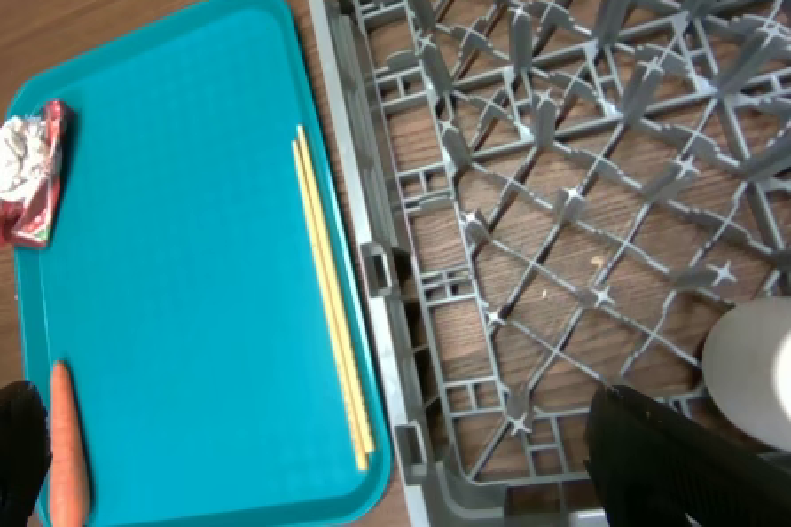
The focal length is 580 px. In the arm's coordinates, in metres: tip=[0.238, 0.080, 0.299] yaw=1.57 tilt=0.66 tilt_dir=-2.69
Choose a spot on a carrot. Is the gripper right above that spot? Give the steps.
Carrot: pixel (68, 503)
Spot straight below the gripper: (468, 326)
Offset right in the image ~ -0.304 m
Offset up in the image ~ -0.140 m
Image right, in the arm's axes = (cos(yaw), sin(yaw)) = (cos(1.57), sin(1.57)) = (0.001, 1.000)
Image up, in the arm's axes = (-sin(yaw), cos(yaw)) = (-1.000, 0.001)
Move = offset right * image right + offset up * image up = -0.304 * (0.001, 1.000) + (-0.140) * (-1.000, 0.001) = (0.140, -0.304) m
Target = tip + move = (0.238, 0.080) + (0.140, -0.304) = (0.378, -0.224) m
Length of the move = sqrt(0.140**2 + (-0.304)**2) = 0.335 m
Lined up (within 0.02 m)? 0.335 >= 0.02, so no
